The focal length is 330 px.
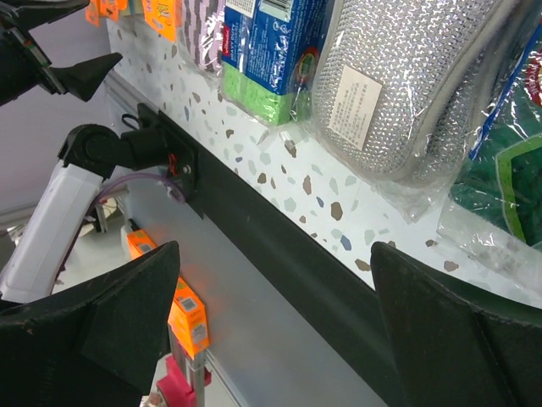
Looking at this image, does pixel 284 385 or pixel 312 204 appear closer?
pixel 312 204

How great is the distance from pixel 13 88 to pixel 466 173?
48.7cm

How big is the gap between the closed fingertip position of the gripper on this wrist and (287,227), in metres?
0.229

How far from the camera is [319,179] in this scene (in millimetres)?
316

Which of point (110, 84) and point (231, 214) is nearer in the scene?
point (231, 214)

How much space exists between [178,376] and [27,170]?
68.0 centimetres

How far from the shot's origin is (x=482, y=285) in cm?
22.9

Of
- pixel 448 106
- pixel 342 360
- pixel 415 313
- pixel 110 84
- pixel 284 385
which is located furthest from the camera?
pixel 110 84

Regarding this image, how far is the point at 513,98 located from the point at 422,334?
0.325ft

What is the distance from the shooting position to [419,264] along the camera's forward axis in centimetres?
11.0

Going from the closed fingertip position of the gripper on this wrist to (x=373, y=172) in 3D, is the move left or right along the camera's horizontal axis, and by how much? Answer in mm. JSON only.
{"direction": "right", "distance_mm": 60}

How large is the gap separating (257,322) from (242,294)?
49 mm

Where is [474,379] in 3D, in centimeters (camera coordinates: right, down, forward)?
(4.3, 3.7, 7.1)

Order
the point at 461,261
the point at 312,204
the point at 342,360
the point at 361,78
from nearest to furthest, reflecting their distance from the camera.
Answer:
1. the point at 361,78
2. the point at 461,261
3. the point at 312,204
4. the point at 342,360

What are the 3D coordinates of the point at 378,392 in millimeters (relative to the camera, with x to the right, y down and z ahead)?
(106, 191, 344)

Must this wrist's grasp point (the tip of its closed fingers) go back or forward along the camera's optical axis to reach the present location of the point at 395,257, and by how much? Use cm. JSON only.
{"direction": "back", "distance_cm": 3.0}

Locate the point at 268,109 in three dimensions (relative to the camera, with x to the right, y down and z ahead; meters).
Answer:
(-0.006, -0.072, 0.242)

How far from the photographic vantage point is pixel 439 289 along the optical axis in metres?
0.088

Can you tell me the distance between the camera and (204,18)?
0.895 ft

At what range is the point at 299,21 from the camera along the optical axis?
0.202 m

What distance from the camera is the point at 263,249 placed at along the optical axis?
428mm

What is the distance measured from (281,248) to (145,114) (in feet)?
1.181

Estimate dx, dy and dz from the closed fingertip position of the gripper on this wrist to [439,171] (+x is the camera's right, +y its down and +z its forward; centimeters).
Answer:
(8.3, -3.7, 1.8)

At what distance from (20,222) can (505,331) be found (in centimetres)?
89.7

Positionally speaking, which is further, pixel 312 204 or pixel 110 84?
pixel 110 84

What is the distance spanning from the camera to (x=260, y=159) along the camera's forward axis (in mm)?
379

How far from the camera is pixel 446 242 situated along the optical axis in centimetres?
23.9
